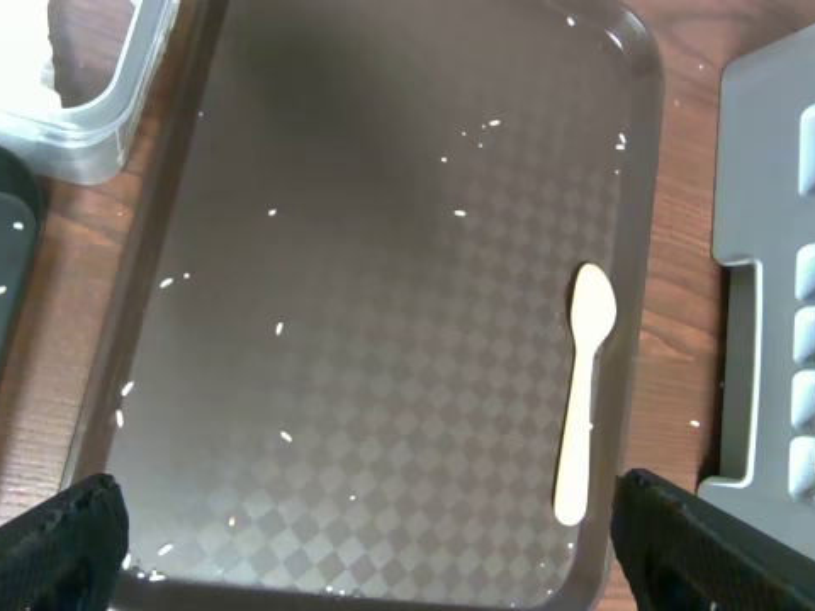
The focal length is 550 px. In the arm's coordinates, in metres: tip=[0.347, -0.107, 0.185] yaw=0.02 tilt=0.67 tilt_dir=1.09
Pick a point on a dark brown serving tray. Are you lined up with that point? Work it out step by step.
Dark brown serving tray: at (411, 150)
Going straight down, the gripper lands at: (221, 418)
Offset right in the image ≈ 0.102 m
Offset up in the image ≈ 0.152 m
Image right, in the arm's axes = (cos(yaw), sin(yaw)) = (cos(0.02), sin(0.02)) = (1.000, 0.020)
Image up, in the arm's axes = (-sin(yaw), cos(yaw)) = (-0.020, 1.000)
Move = offset right × image right + offset up × image up = 0.102 × (1.000, 0.020) + 0.152 × (-0.020, 1.000) = (0.099, 0.154) m
Target = tip + move = (0.347, -0.107) + (0.099, 0.154) = (0.446, 0.047) m
Length of the move = √(0.099² + 0.154²) = 0.183 m
Lined up (within 0.02 m)? 0.183 ≥ 0.02, so no
